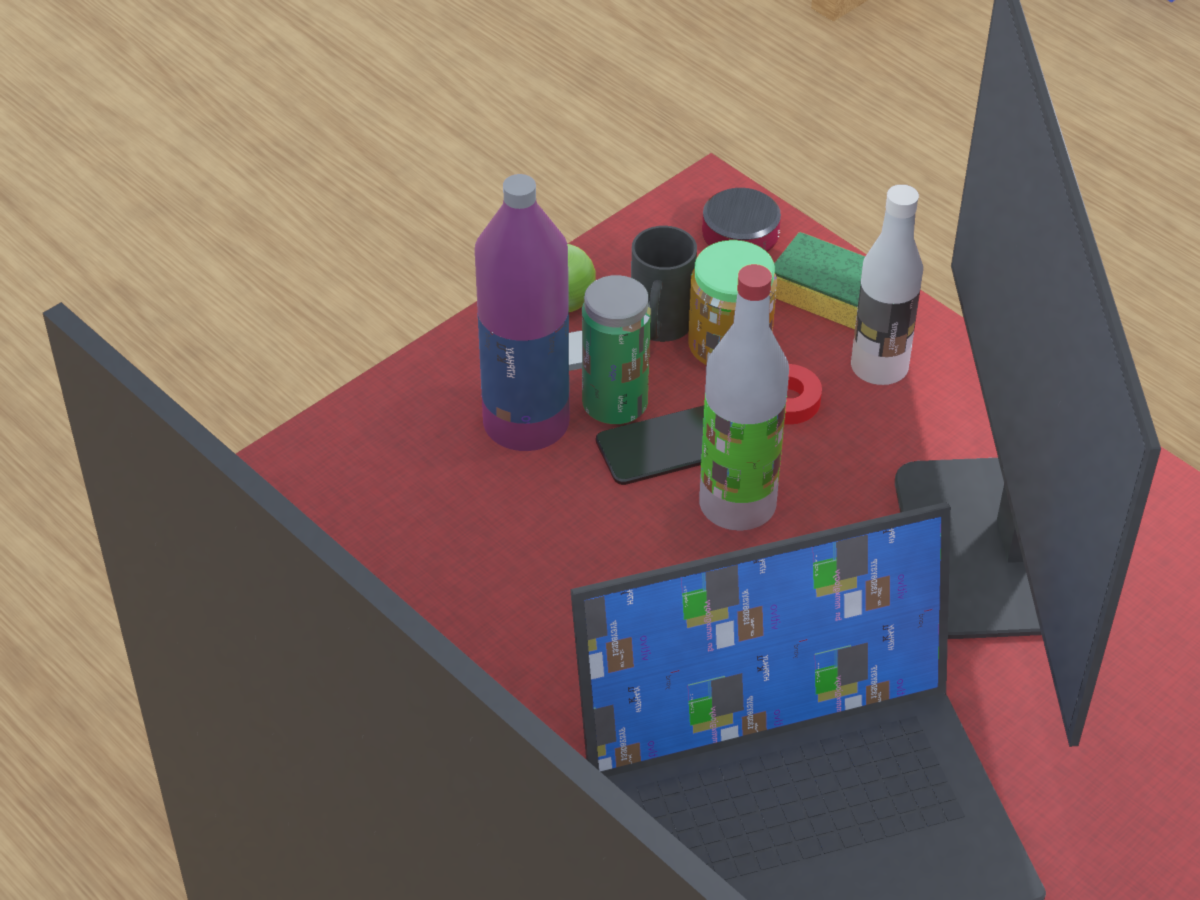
- the monitor at (x=1038, y=393) depth from viewpoint: 193 centimetres
- the mug at (x=665, y=278) depth value: 227 centimetres
- depth reading for the surface at (x=982, y=376): 215 centimetres
- deeper of the surface at (x=690, y=282) and the laptop at (x=800, y=717): the surface at (x=690, y=282)
